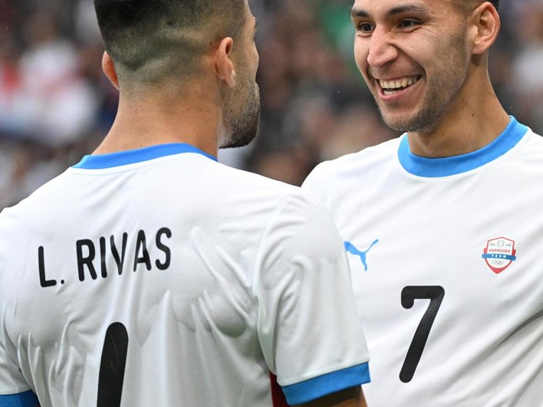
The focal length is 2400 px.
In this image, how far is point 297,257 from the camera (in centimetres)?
502

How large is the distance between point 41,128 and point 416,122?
1751 centimetres

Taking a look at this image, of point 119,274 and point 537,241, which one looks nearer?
point 119,274

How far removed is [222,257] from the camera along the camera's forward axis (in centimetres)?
503

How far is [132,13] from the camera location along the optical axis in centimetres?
545

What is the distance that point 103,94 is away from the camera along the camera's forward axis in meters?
23.9

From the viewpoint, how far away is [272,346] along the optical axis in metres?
5.11

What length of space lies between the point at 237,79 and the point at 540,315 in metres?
1.41

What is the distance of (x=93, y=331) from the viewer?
5238mm

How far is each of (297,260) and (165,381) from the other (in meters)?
0.39

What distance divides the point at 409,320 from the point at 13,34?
2010 centimetres

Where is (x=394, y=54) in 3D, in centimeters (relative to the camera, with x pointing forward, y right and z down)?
(705, 36, -44)

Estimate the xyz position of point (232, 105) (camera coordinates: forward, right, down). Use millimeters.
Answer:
(5617, -93, -230)

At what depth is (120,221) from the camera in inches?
205

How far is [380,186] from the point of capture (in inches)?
288

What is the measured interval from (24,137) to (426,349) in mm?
17657

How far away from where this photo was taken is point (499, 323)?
658 cm

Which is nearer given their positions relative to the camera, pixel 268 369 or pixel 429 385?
pixel 268 369

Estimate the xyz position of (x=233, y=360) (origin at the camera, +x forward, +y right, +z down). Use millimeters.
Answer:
(5096, -81, 334)

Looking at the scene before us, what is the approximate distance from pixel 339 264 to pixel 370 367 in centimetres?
178

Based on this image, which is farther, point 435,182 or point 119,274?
point 435,182
